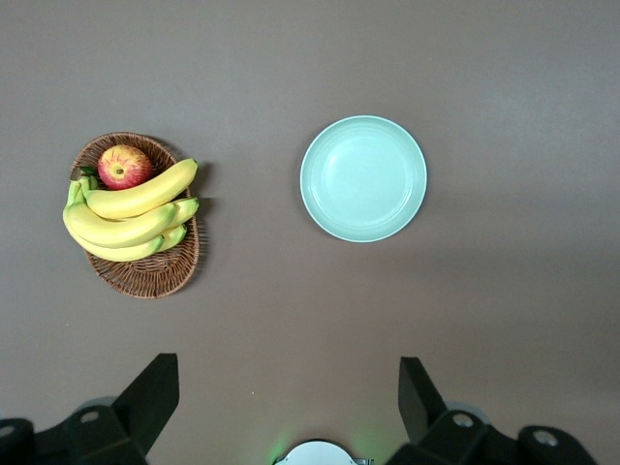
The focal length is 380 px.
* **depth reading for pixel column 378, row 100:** 59 cm
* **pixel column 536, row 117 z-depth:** 58 cm
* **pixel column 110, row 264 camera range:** 65 cm
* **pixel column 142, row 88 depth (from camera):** 60 cm
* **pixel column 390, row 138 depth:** 59 cm
